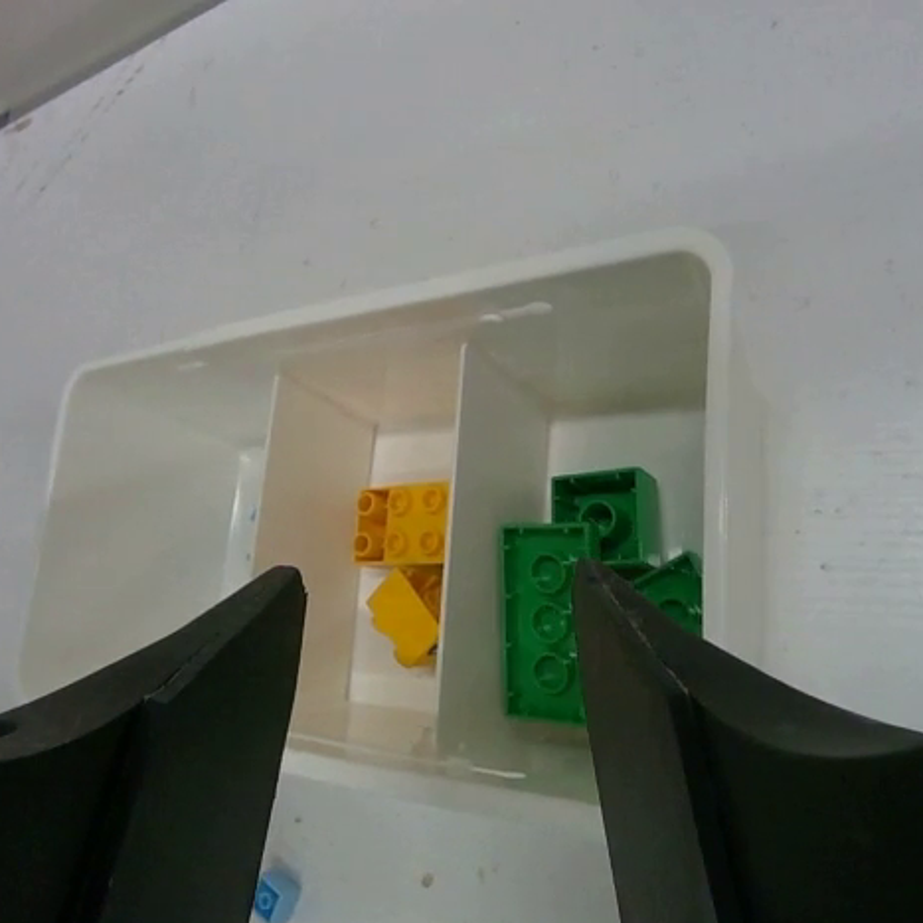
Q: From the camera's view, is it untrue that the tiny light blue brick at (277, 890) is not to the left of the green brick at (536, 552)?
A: yes
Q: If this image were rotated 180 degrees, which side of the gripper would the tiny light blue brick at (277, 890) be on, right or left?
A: right
